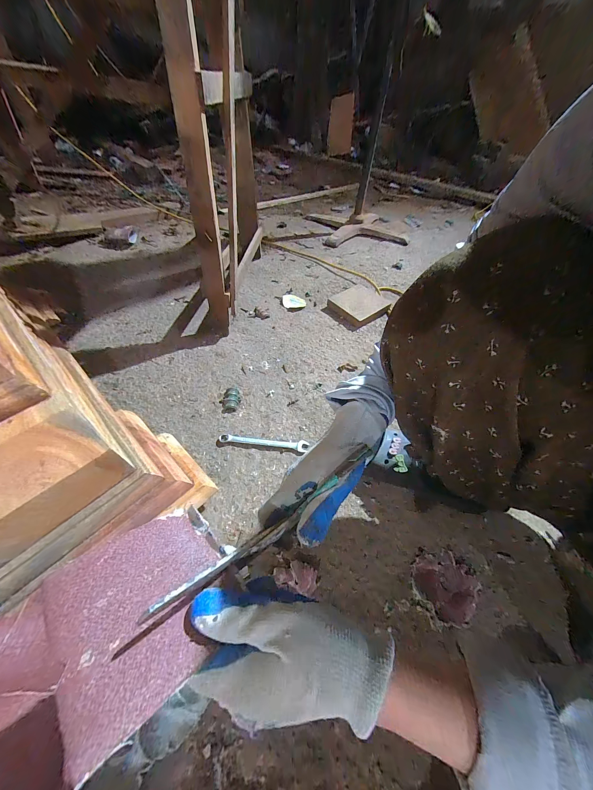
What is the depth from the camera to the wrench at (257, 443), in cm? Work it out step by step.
Opposite edges: (216, 441), (309, 448)
True size parallel to the image plane ≈ 18.9 cm
Apparent size = √((309 − 216)² + (448 − 441)²) = 93 px
Focal length ≈ 270 px
Distance from the camera = focal length × true size / apparent size = 270 × 18.9 / 93 = 54.9 cm
